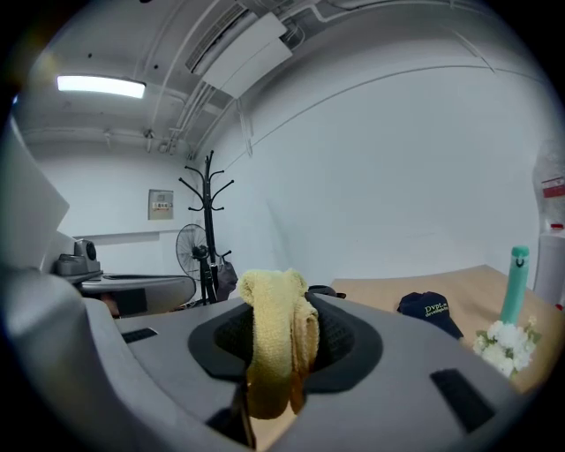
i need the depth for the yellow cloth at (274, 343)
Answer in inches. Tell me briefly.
The depth of the yellow cloth at (274, 343) is 2.6 inches.

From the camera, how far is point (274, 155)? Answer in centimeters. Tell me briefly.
The camera sees point (274, 155) at a depth of 127.0 centimeters.

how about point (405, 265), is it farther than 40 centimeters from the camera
yep

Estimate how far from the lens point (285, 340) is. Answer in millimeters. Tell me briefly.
From where the picture was taken, point (285, 340) is about 68 millimeters away.

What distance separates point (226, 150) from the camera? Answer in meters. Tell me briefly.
From the viewpoint of this photo, point (226, 150) is 1.876 meters away.

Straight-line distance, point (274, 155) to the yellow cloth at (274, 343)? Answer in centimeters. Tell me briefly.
The estimated distance from the yellow cloth at (274, 343) to point (274, 155) is 144.0 centimeters.

